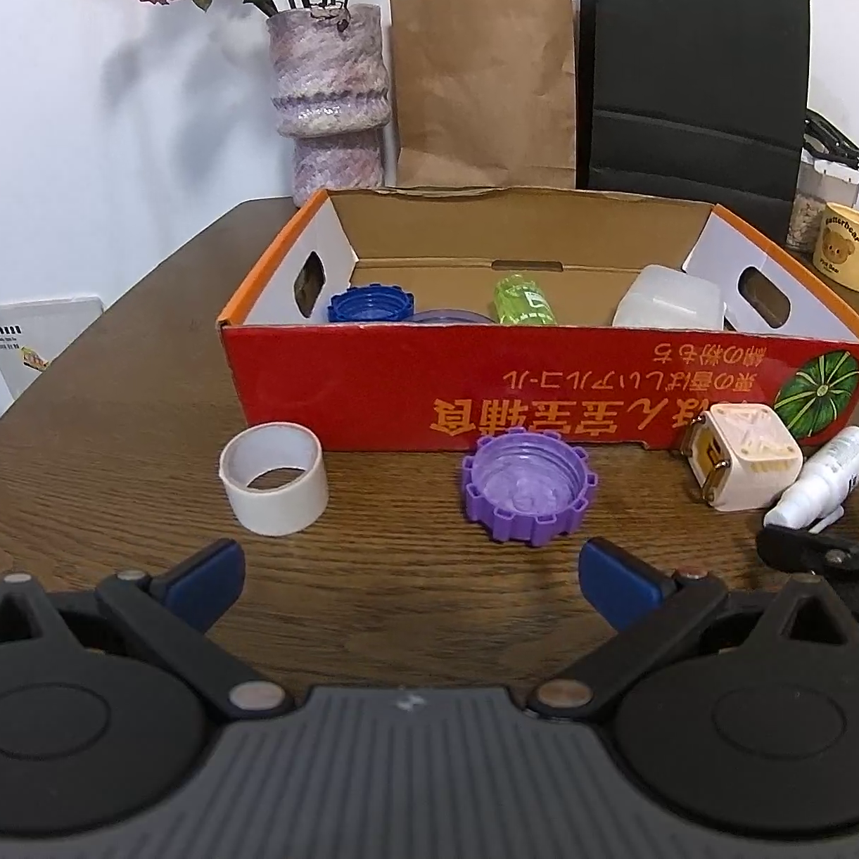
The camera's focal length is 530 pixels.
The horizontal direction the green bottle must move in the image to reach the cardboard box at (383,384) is left.
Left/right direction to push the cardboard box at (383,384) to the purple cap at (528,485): right.
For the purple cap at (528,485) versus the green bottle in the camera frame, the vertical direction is down.
